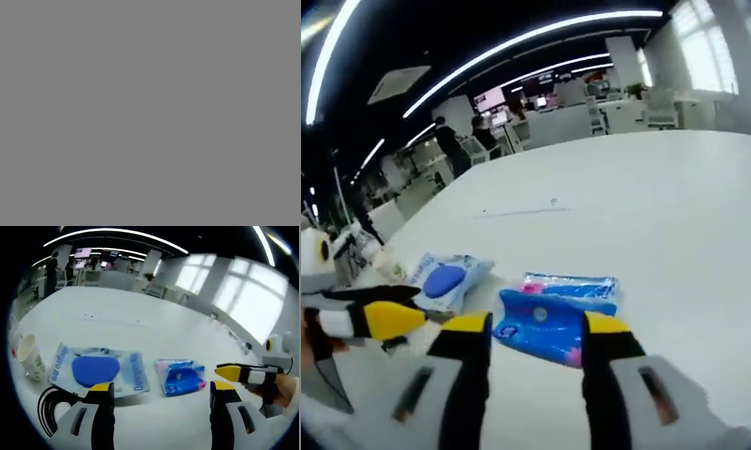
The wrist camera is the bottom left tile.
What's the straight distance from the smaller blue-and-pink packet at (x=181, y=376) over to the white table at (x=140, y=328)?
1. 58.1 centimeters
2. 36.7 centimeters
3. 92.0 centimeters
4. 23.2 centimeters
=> 4. 23.2 centimeters
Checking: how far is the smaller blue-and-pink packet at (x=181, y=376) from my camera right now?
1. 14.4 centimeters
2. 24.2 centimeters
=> 2. 24.2 centimeters
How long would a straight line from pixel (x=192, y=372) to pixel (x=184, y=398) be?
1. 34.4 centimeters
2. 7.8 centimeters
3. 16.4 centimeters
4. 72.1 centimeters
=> 2. 7.8 centimeters
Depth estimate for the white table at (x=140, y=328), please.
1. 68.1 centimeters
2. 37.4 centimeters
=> 2. 37.4 centimeters
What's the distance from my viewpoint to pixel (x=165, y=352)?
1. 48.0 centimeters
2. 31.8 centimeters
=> 2. 31.8 centimeters
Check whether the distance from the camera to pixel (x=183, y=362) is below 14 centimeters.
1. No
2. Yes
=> 1. No
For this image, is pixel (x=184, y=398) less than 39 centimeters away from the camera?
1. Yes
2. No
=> 1. Yes
